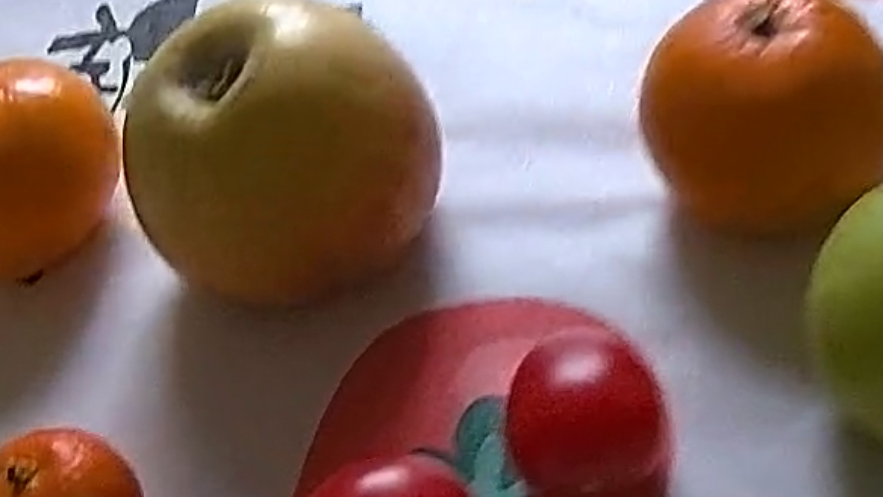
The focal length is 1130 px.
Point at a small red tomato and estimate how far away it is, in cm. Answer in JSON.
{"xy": [586, 411], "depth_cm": 20.8}
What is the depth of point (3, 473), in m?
0.21
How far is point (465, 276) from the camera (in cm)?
26.2
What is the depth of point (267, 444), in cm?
24.0
